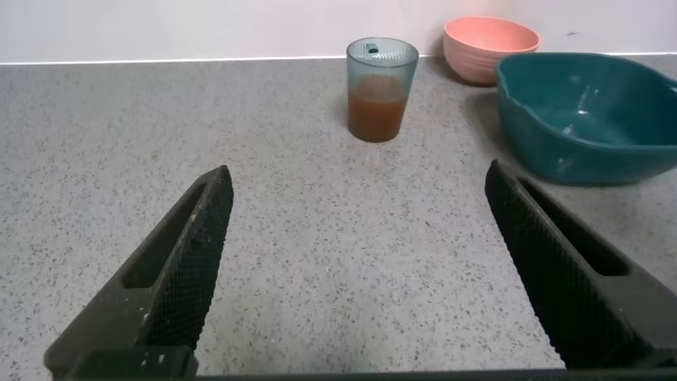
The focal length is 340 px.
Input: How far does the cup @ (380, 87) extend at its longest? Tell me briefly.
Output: The maximum extent of the cup @ (380, 87) is roughly 13.0 centimetres.
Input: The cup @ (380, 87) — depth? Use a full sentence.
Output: The camera's distance to the cup @ (380, 87) comes out to 39.0 centimetres.
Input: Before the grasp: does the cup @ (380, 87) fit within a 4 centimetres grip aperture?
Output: no
